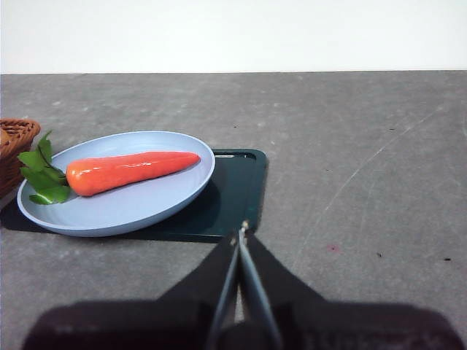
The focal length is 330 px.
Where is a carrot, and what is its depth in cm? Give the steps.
Pixel: (91, 176)
Edges: (67, 180), (199, 158)
Size in the image = sqrt((199 - 67)**2 + (180 - 158)**2) = 134 px
True size ~ 13.9 cm
Distance from the camera = focal length * true size / size in the image = 330 * 13.9 / 134 = 34.2 cm
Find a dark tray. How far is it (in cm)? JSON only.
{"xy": [230, 198], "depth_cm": 34.8}
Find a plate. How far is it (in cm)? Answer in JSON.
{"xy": [128, 208], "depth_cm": 33.5}
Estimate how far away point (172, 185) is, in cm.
36.5
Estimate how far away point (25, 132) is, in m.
0.381
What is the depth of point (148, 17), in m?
0.721
